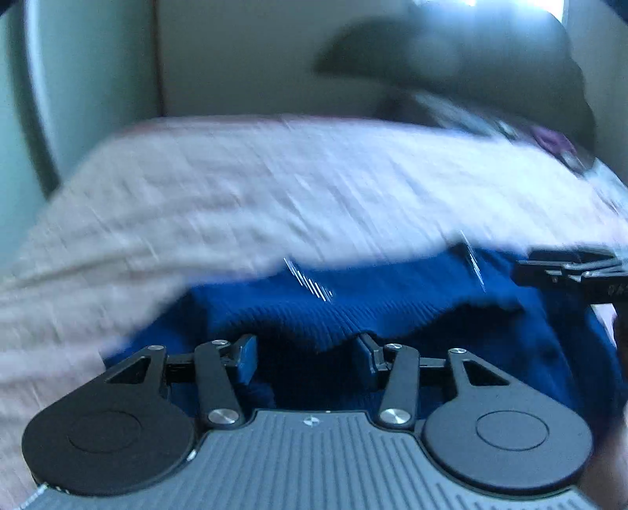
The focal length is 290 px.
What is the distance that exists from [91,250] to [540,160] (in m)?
0.967

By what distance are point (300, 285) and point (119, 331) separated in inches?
5.81

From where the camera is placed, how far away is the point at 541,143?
0.887 m

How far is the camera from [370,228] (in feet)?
0.972

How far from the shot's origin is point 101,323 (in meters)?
0.185

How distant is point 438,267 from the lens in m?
0.260

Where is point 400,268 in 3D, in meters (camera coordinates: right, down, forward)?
(0.081, 0.005, 0.255)

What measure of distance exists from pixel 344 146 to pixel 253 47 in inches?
39.12

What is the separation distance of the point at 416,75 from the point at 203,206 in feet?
4.310

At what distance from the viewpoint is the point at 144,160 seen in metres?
0.370

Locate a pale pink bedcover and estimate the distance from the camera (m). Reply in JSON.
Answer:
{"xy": [236, 196], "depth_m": 0.316}

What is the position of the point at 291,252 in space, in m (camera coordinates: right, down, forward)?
(-0.017, -0.009, 0.261)

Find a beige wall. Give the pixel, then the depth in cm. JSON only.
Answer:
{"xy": [255, 59], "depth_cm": 105.3}

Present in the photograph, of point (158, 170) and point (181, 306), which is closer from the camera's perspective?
point (181, 306)

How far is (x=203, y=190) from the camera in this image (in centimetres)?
31.9

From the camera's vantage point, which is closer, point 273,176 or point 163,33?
point 273,176

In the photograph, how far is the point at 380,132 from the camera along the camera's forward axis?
1.662 ft

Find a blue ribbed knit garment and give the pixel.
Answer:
(353, 310)

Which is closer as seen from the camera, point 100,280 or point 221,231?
point 100,280

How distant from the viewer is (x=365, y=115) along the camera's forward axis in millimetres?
1276
